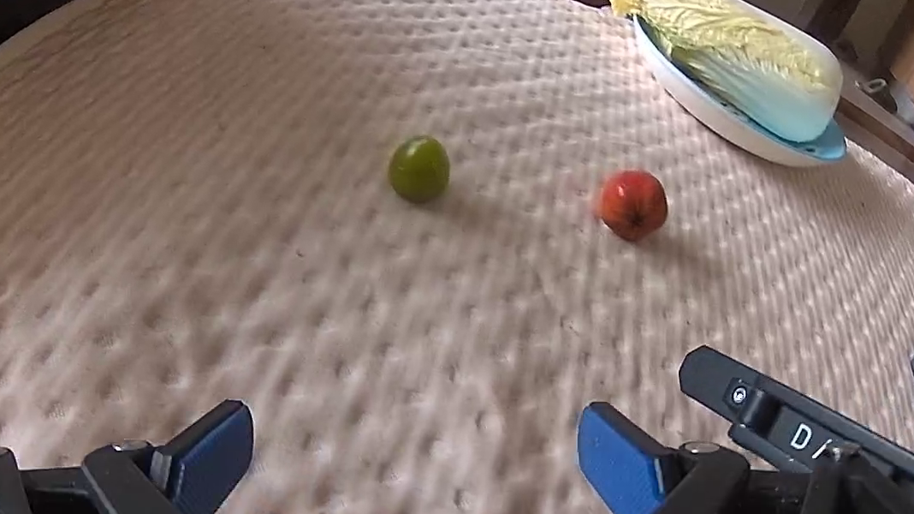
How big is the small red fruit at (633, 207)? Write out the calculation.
True size ≈ 3.3 cm
Opposite edges: (615, 174), (648, 234)
Size in the image = √((648 - 615)² + (234 - 174)²) = 68 px
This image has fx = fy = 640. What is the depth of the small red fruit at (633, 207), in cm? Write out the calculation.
Depth = focal length × true size / size in the image = 640 × 3.3 / 68 = 31.1 cm
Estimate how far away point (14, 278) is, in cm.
19.5
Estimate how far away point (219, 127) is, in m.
0.27
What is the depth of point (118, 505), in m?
0.08
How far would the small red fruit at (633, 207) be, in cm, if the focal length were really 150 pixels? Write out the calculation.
Depth = focal length × true size / size in the image = 150 × 3.3 / 68 = 7.3 cm
